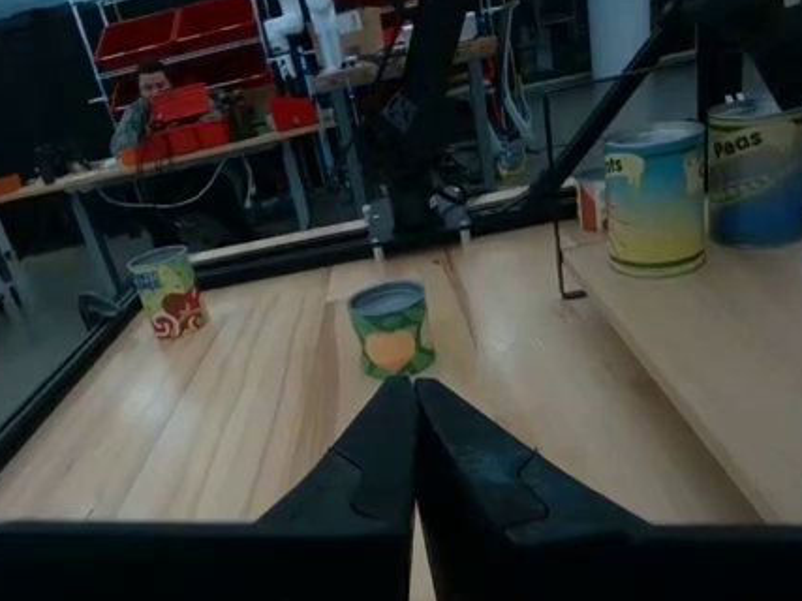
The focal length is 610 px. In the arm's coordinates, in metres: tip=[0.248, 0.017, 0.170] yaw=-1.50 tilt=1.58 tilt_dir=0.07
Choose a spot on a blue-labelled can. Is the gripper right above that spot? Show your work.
Blue-labelled can: at (654, 156)
Where the gripper would land: below the picture
Offset right in the picture ≈ 0.184 m
Offset up in the picture ≈ 0.330 m
Picture right, in the arm's axes = (cos(yaw), sin(yaw)) = (cos(-1.50), sin(-1.50)) = (0.071, -0.997)
Picture up, in the arm's axes = (-sin(yaw), cos(yaw)) = (0.997, 0.071)
Move = offset right × picture right + offset up × picture up = 0.184 × (0.071, -0.997) + 0.330 × (0.997, 0.071) = (0.342, -0.160) m
Target = tip + move = (0.248, 0.017) + (0.342, -0.160) = (0.590, -0.143) m
Length of the move = √(0.342² + (-0.160)²) = 0.378 m
Lined up (within 0.02 m)? 0.378 ≥ 0.02, so no
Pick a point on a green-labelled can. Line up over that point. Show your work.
Green-labelled can: at (387, 307)
Where the gripper would land: below the picture
Offset right in the picture ≈ -0.018 m
Offset up in the picture ≈ 0.350 m
Picture right, in the arm's axes = (cos(yaw), sin(yaw)) = (cos(-1.50), sin(-1.50)) = (0.071, -0.997)
Picture up, in the arm's axes = (-sin(yaw), cos(yaw)) = (0.997, 0.071)
Move = offset right × picture right + offset up × picture up = -0.018 × (0.071, -0.997) + 0.350 × (0.997, 0.071) = (0.348, 0.043) m
Target = tip + move = (0.248, 0.017) + (0.348, 0.043) = (0.596, 0.060) m
Length of the move = √(0.348² + 0.043²) = 0.351 m
Lined up before the move (within 0.02 m)? 0.351 ≥ 0.02, so no
